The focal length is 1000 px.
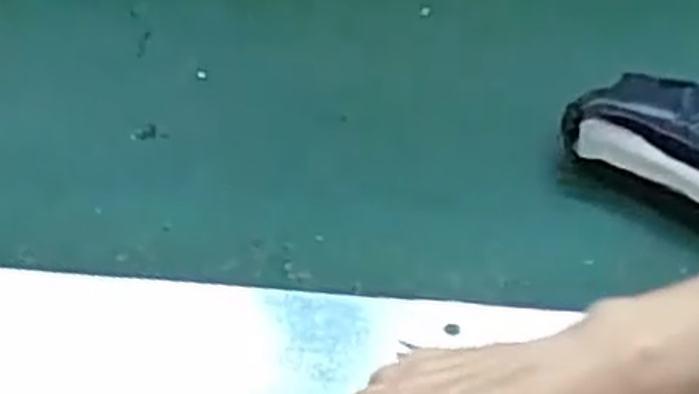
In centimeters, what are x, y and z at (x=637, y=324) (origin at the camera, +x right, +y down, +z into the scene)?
(8.8, 3.9, 31.2)

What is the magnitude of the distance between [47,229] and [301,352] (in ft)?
0.856

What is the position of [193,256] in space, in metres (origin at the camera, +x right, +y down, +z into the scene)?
(-0.121, 0.046, 0.767)

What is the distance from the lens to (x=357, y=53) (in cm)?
112.6

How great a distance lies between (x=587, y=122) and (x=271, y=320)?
331mm

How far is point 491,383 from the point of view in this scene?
0.307m

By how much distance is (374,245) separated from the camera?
78.4 cm

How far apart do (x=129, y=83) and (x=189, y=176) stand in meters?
0.166

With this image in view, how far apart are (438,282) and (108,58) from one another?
18.50 inches

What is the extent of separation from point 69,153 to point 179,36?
0.727ft

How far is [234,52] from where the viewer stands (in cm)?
104.6

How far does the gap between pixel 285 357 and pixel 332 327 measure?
3.8cm

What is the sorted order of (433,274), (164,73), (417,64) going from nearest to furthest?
(433,274) → (164,73) → (417,64)

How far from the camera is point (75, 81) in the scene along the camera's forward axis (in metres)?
0.995

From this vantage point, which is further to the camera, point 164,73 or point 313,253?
point 164,73

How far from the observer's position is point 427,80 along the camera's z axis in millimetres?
1140

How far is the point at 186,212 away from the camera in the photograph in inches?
32.46

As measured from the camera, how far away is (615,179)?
836 millimetres

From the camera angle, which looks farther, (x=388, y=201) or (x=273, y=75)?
(x=273, y=75)

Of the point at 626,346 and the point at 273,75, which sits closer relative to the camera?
the point at 626,346

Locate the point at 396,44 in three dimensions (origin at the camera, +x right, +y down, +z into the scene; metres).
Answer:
(0.052, -0.173, 1.149)

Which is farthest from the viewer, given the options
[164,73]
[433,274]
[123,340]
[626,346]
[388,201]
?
[164,73]

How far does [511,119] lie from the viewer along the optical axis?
114.8 centimetres
